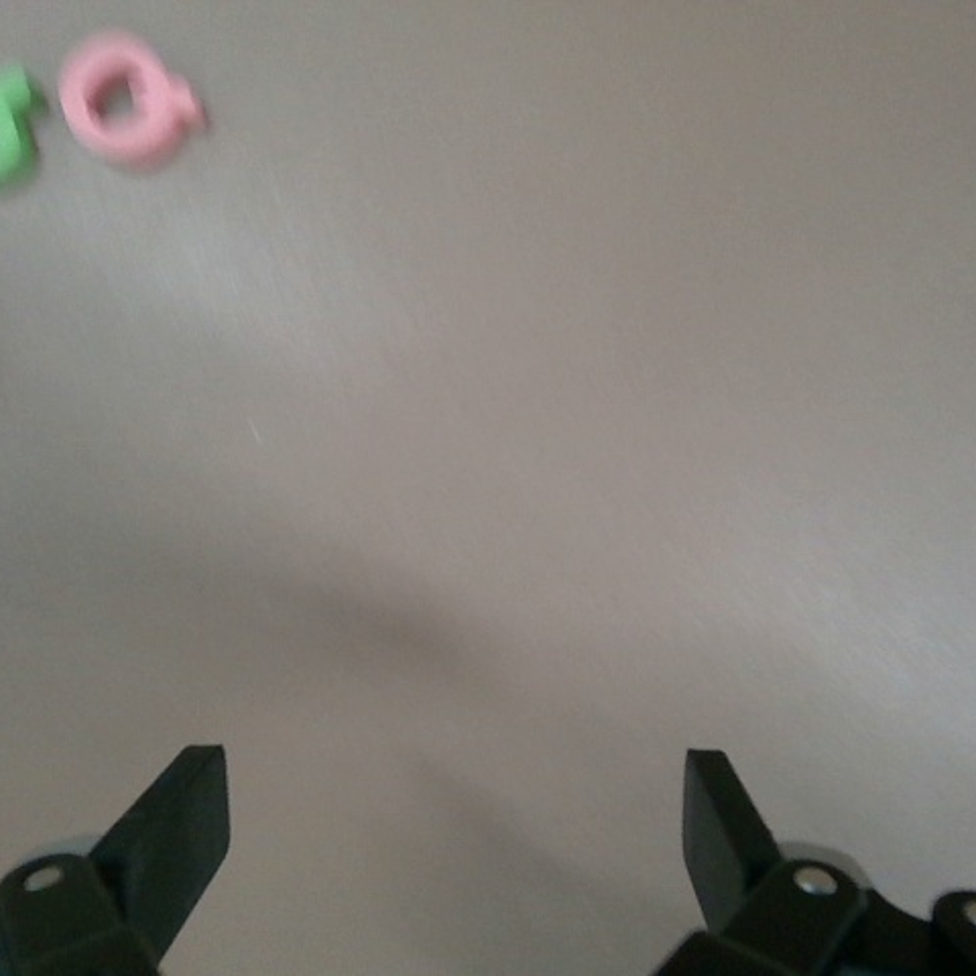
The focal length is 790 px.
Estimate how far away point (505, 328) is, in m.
0.239
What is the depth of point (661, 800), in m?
0.241
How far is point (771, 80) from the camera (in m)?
0.240
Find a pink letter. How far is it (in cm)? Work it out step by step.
Pixel: (139, 137)
Edges: (73, 52), (174, 153)
Apparent span = sqrt((174 - 73)**2 + (153 - 52)**2) = 143 px
Actual span ~ 4.3 cm
Distance = focal length * actual span / apparent span = 790 * 4.3 / 143 = 23.8 cm
